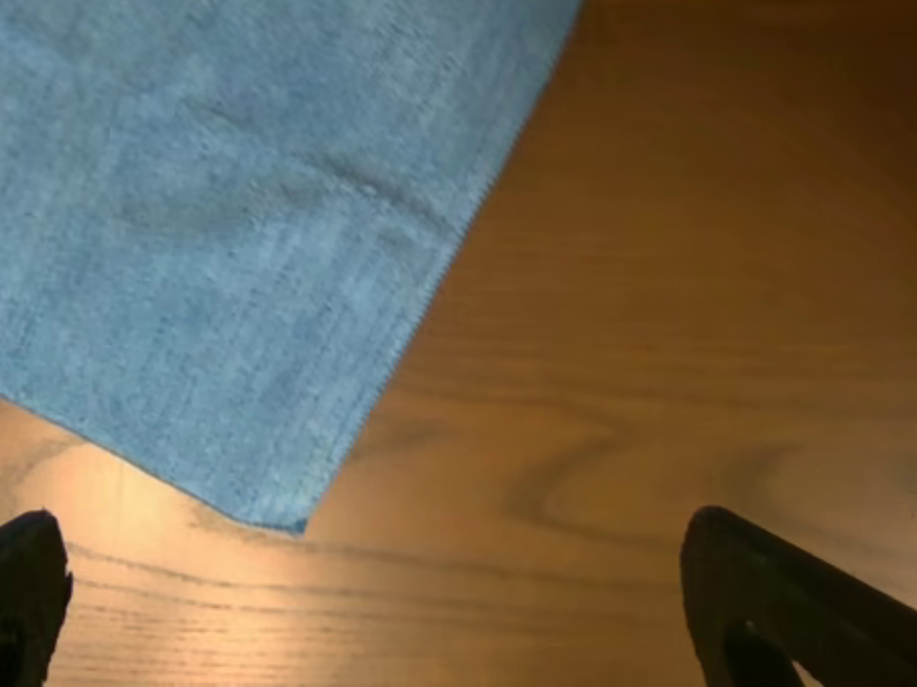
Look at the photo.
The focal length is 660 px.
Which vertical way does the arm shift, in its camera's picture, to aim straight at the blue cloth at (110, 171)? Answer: up
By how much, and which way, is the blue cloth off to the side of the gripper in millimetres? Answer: left 106
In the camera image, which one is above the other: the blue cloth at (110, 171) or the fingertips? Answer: the blue cloth at (110, 171)
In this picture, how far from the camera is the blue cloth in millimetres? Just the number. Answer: 272
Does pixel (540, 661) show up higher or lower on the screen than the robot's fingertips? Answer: lower
